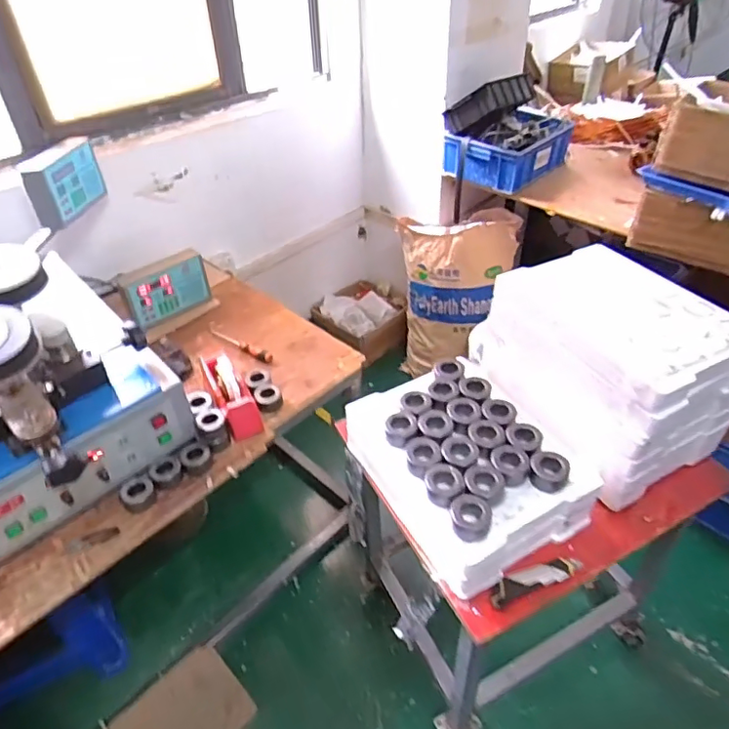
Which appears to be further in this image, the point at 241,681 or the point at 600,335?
the point at 241,681

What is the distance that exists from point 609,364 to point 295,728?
1.133 meters

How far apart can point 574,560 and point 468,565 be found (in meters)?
0.213

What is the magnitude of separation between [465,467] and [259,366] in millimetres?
638

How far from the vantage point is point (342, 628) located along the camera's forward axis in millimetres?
1490

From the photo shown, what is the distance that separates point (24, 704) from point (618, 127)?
8.193 feet

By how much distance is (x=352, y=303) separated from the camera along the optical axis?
231.0cm

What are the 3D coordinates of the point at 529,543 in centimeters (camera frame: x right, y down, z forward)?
(28.0, 30.2, 95.0)

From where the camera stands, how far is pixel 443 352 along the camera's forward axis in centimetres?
197.1

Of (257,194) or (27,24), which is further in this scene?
(257,194)

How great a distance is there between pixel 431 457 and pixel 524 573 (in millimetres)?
236

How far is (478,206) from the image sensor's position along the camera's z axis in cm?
210.8

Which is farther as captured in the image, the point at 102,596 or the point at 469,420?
the point at 102,596

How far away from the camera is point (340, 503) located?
183.4cm

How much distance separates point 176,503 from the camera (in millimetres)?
1085

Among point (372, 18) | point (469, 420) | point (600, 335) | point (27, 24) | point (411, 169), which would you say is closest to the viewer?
point (600, 335)

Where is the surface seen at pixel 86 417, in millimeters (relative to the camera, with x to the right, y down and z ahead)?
(-511, 96, 1015)

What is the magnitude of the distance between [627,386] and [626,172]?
4.180ft

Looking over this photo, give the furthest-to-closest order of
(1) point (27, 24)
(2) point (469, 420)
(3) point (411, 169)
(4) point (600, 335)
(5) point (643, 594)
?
(3) point (411, 169), (5) point (643, 594), (1) point (27, 24), (2) point (469, 420), (4) point (600, 335)

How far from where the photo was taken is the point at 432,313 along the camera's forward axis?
1969 millimetres

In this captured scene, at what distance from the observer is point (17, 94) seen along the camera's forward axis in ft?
4.327

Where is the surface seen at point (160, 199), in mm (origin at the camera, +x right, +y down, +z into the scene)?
(-607, -492, 1618)

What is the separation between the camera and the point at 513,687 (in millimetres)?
1339
